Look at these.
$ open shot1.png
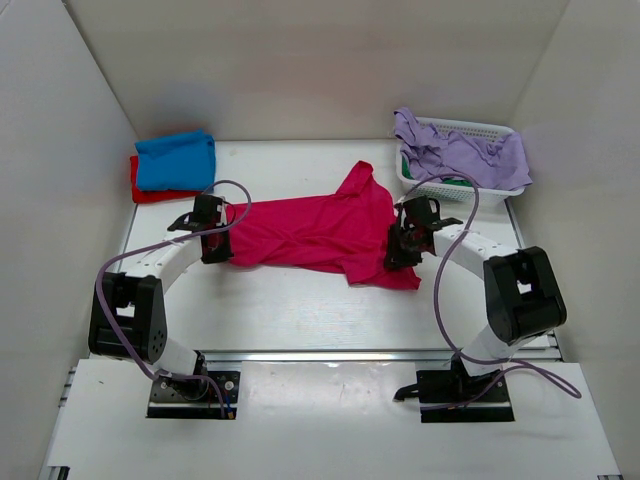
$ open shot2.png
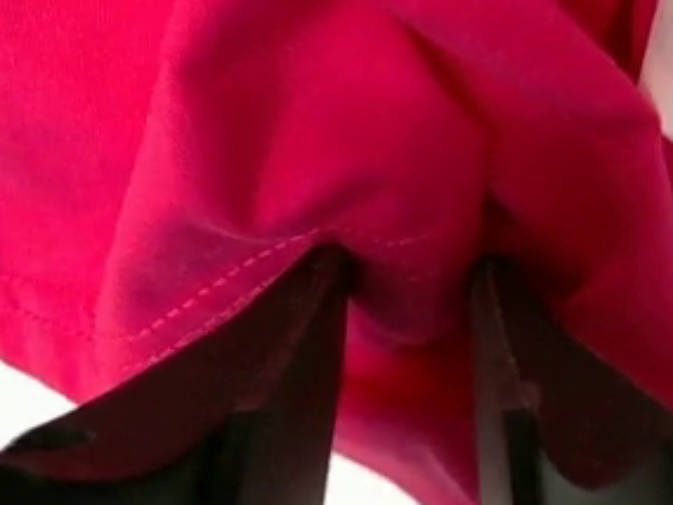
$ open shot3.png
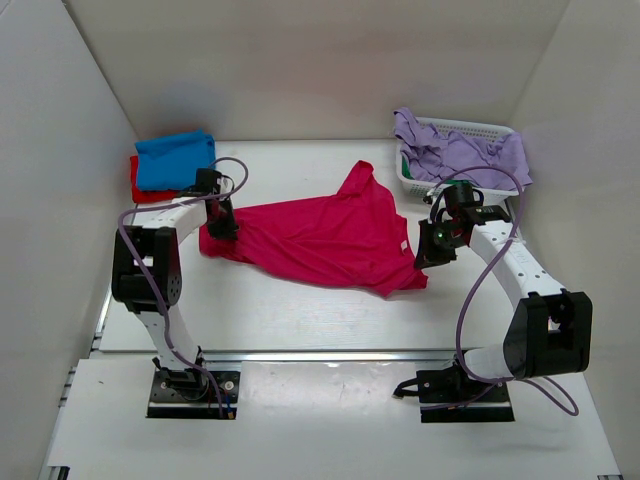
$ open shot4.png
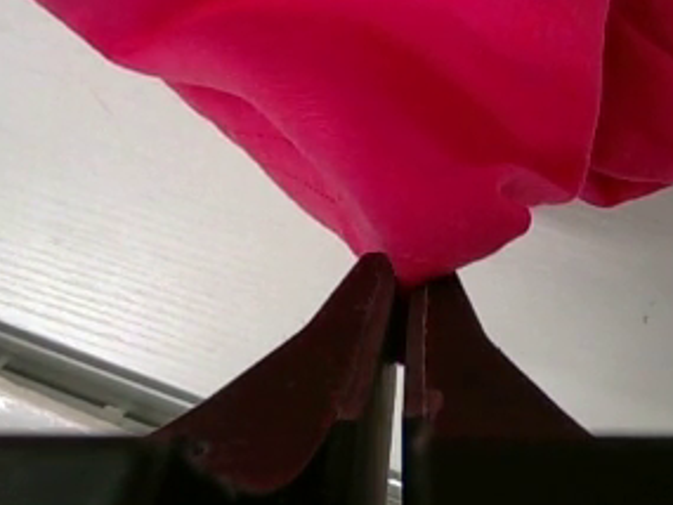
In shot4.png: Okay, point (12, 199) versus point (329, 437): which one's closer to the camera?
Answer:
Going with point (329, 437).
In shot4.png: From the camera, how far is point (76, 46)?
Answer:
It's about 281mm away.
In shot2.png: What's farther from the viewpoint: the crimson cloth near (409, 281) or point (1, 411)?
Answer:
Point (1, 411) is deeper.
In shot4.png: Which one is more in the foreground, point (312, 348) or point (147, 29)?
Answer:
Point (312, 348) is closest.
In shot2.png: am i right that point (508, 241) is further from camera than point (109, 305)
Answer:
Nope
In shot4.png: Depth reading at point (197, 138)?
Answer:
About 282mm.
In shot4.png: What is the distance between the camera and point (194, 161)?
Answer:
That's 288mm.
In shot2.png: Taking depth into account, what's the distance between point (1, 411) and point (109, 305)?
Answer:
It's about 106mm.
